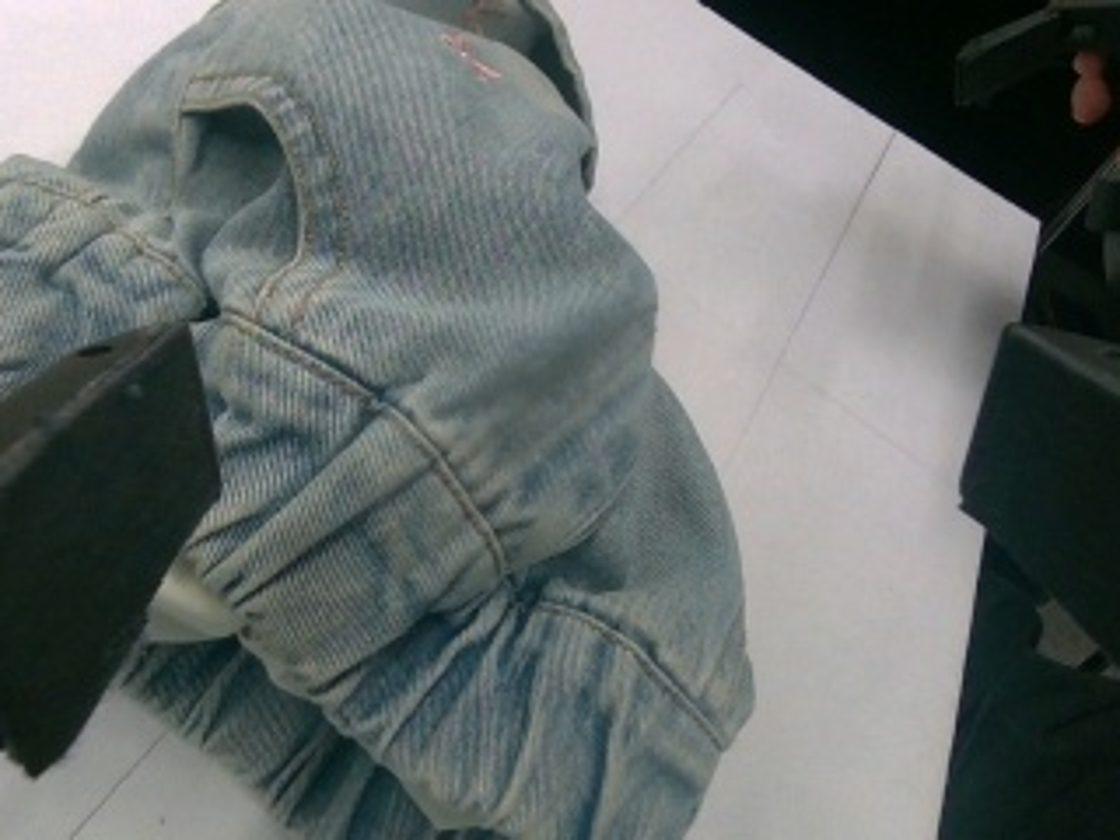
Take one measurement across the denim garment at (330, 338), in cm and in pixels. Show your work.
Real size ≈ 22.6 cm
Opposite edges: (125, 87), (703, 795)
Size in the image = √((703 - 125)² + (795 - 87)²) = 914 px
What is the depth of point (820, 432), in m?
0.311
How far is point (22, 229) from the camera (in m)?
0.150
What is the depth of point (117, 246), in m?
0.153
